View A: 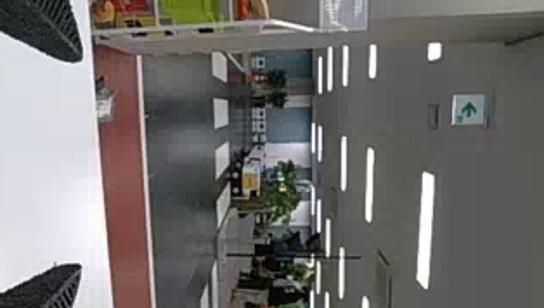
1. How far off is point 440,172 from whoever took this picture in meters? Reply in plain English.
The z-distance from the camera to point 440,172 is 4.01m.
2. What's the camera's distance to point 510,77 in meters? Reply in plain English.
From where the picture was taken, point 510,77 is about 2.84m away.
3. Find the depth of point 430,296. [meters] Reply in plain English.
As far as I can tell, point 430,296 is 4.29m from the camera.
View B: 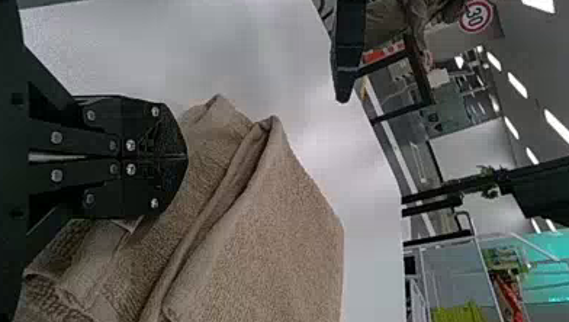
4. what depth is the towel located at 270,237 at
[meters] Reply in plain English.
The camera's distance to the towel located at 270,237 comes out to 0.22m.
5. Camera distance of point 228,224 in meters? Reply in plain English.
In this image, the depth of point 228,224 is roughly 0.19m.
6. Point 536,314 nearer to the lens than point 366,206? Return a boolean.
False
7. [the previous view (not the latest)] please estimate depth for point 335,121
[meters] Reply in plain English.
The camera is separated from point 335,121 by 8.84m.
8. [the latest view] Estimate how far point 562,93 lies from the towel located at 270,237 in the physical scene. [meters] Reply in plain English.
Point 562,93 lies at a distance from the towel located at 270,237 of about 6.56m.
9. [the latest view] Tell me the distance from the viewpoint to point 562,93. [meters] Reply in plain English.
From the lens, point 562,93 is about 4.89m away.
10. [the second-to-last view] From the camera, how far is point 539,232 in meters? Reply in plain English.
The camera's distance to point 539,232 comes out to 2.58m.
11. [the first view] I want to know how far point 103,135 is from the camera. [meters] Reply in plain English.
The image puts point 103,135 at a depth of 2.48m.
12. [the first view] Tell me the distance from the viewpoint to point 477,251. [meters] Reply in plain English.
The range from the camera to point 477,251 is 3.33m.
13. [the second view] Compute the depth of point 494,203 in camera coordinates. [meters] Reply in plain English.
In camera coordinates, point 494,203 has a depth of 9.06m.
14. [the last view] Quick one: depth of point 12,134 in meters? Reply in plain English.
The camera sees point 12,134 at a depth of 0.10m.
